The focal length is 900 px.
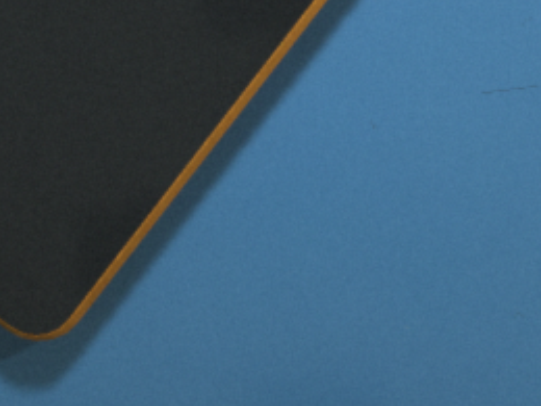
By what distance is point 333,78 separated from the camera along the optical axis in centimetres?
18.3

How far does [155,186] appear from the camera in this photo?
0.181 m

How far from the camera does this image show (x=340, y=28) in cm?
18.1

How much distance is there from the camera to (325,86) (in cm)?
18.4

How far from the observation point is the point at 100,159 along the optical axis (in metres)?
0.179

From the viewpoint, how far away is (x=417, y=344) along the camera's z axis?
19.6 centimetres

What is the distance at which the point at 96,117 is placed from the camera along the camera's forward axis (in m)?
0.178

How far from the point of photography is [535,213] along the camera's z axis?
0.189 m

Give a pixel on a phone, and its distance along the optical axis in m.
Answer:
(90, 15), 0.173 m
